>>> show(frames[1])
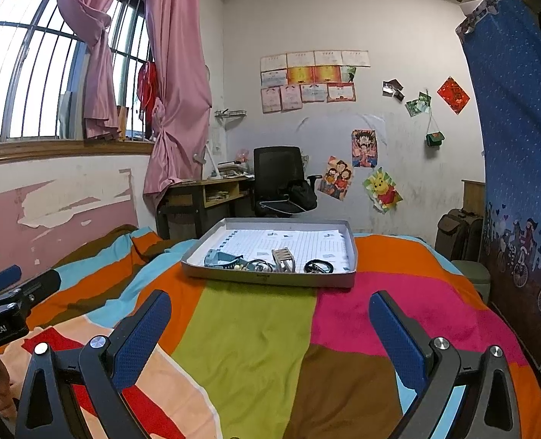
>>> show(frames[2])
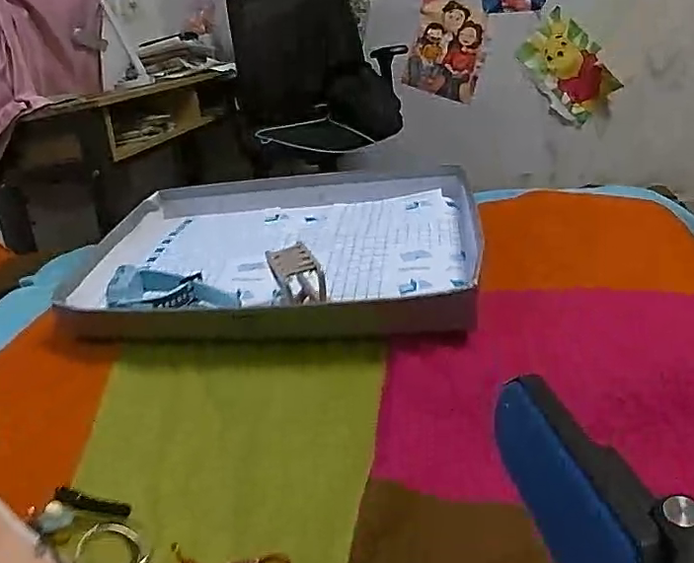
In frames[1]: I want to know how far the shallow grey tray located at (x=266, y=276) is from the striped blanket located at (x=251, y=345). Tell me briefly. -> About 0.126 m.
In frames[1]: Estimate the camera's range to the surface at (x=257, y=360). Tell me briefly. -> About 0.318 m from the camera.
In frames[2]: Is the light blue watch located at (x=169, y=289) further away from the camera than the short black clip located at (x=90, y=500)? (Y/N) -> Y.
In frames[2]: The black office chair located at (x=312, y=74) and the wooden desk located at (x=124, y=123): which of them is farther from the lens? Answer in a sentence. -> The black office chair is further.
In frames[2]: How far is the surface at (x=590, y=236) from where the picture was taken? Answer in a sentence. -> That's 0.519 m.
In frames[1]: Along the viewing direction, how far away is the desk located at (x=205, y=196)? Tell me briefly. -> Maybe 1.371 m.
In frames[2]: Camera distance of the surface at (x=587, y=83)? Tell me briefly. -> Depth: 2.081 m.
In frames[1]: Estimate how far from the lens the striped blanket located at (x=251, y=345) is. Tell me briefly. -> About 0.341 m.
